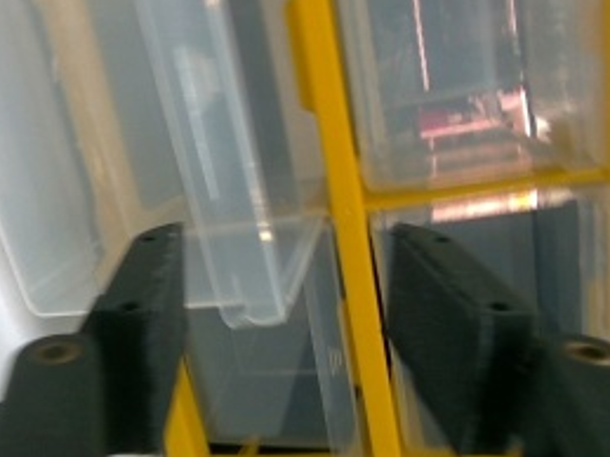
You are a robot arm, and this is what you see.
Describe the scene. A dark two-fingered gripper reaches toward a yellow frame holding clear plastic bins. One clear bin on the left sticks out toward the camera, while others sit in the frame. The view is tilted and a bit blurry, with shiny reflections on the plastic.
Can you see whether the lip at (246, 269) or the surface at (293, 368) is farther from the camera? surface at (293, 368)
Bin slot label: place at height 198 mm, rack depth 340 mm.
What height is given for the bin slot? The bin slot's height is given as 198 mm.
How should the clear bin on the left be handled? Grip it gently by its rim and slide it along straight so the thin plastic doesn't flex or catch on the frame.
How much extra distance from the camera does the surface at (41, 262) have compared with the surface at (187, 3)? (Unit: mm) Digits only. 84
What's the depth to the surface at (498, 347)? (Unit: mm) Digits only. 76
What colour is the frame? Yellow
